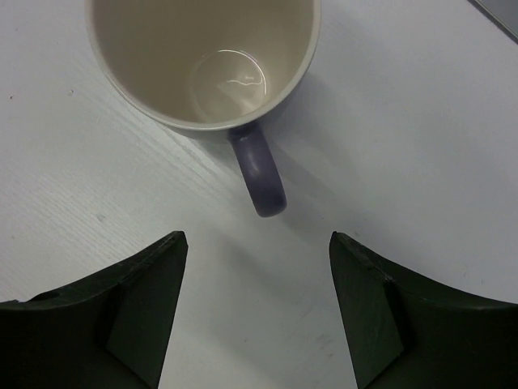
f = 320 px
Question: Is the gripper's aim off the mug at <201, 56> by no more than 0.76 inches? Yes or no?
Answer: No

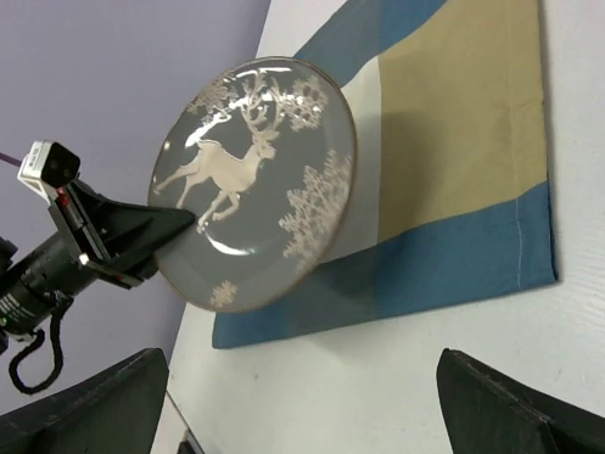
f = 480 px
Question: Is the gripper's aim off the plate at <256, 183> by no more than 2 inches? Yes or no?
Answer: No

